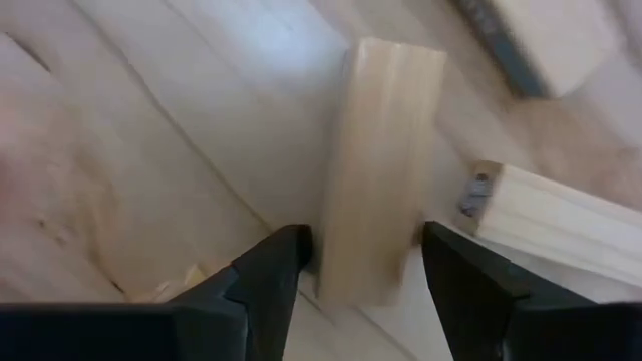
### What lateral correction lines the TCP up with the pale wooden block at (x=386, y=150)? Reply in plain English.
Measured sideways from the fingers, the position of the pale wooden block at (x=386, y=150) is 0.6 centimeters right.

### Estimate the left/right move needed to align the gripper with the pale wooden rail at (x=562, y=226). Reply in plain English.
To be in line with the pale wooden rail at (x=562, y=226), the fingertips should slide 6.2 centimeters right.

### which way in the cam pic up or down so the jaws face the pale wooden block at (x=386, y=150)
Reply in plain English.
Pointing the TCP at the pale wooden block at (x=386, y=150) means moving it in the image up.

